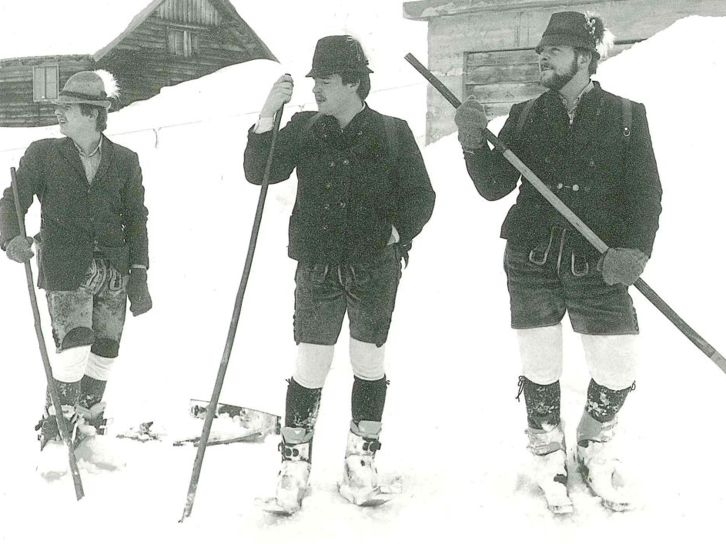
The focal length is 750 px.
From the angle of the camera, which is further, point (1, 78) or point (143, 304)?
point (1, 78)

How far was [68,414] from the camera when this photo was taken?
398 centimetres

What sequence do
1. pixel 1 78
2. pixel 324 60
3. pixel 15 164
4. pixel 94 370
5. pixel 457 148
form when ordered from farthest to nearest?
pixel 1 78
pixel 15 164
pixel 457 148
pixel 94 370
pixel 324 60

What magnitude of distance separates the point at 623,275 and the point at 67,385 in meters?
2.84

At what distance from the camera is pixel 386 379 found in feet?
12.1

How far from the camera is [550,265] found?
3.51 meters

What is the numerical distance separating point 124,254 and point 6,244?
23.1 inches

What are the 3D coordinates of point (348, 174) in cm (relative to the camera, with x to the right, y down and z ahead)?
(-7, -45, 345)

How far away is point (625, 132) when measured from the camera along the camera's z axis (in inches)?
133

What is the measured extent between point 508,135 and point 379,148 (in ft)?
2.13

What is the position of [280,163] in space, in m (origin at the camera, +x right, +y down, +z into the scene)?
(-0.39, -0.52, 3.60)

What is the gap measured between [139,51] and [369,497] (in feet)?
68.7

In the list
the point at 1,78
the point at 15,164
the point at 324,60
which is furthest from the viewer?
the point at 1,78

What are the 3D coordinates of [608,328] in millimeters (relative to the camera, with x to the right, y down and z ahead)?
(1116, 259, 3432)

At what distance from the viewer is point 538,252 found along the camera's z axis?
351 cm

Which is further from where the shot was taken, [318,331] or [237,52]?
[237,52]

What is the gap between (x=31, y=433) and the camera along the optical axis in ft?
15.1

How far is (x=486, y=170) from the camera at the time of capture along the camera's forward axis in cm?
355

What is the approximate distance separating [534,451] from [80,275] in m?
2.45

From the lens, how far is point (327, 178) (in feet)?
11.4

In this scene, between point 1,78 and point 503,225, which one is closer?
point 503,225

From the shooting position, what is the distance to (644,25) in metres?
10.00

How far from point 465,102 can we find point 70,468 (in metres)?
2.74
